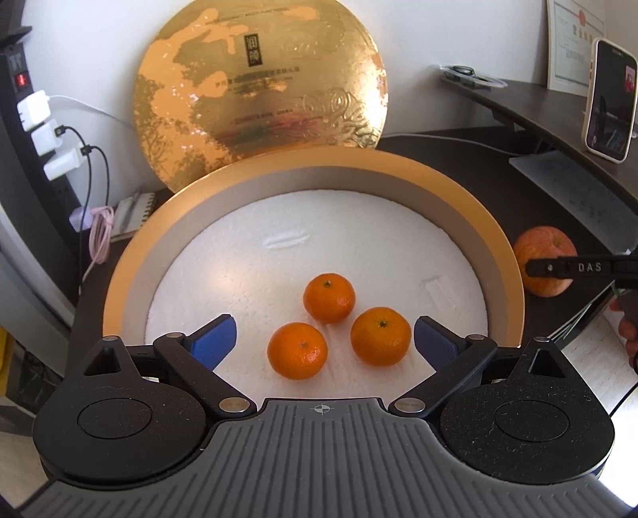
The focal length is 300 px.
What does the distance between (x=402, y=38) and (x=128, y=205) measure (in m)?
0.566

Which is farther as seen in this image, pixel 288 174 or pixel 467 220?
pixel 288 174

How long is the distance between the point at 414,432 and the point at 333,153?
353 mm

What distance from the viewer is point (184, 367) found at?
2.92 inches

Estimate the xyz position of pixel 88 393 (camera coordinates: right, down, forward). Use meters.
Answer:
(-0.061, 0.037, 0.051)

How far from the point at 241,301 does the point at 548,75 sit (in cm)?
84.7

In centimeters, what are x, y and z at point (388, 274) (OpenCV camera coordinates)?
(6.2, 2.5, 29.5)

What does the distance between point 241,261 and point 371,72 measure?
313 mm

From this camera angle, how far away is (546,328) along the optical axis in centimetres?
24.4

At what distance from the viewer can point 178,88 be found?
0.316 meters

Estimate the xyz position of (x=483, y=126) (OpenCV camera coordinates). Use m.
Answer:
(0.378, -0.295, 0.601)

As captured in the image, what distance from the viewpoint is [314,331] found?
0.717 feet

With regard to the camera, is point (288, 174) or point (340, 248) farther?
point (288, 174)

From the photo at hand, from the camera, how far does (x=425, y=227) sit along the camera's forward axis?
336mm

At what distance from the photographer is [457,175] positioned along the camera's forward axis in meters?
0.445

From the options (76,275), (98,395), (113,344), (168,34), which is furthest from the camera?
(76,275)

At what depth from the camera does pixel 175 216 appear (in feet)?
1.022

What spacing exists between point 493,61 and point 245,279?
67.3cm

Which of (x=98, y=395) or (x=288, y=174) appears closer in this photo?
(x=98, y=395)

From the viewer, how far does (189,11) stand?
0.892ft

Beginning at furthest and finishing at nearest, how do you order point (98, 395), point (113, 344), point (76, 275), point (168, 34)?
point (76, 275) → point (168, 34) → point (113, 344) → point (98, 395)

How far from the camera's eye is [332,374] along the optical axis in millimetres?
227

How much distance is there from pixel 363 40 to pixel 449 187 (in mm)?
249
